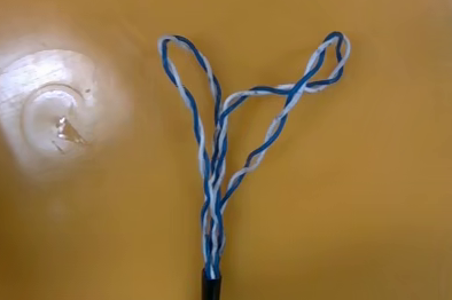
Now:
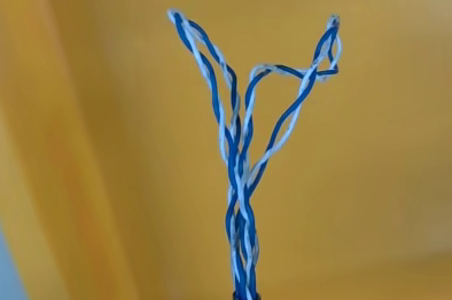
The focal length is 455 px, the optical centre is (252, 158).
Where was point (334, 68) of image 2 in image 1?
moved
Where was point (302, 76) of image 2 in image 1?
moved
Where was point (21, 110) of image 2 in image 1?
out of view
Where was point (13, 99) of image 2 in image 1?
out of view
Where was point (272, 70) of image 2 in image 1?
moved
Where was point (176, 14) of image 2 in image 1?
moved
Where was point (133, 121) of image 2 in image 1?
out of view
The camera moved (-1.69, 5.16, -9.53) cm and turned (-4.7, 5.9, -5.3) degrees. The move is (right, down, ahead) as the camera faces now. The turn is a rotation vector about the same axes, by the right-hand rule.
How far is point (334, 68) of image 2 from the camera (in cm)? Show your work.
Same point in image 1: it moved, so can't triangulate
Depth ≈ 22.3 cm
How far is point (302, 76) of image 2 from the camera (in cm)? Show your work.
Same point in image 1: it moved, so can't triangulate
Depth ≈ 22.3 cm
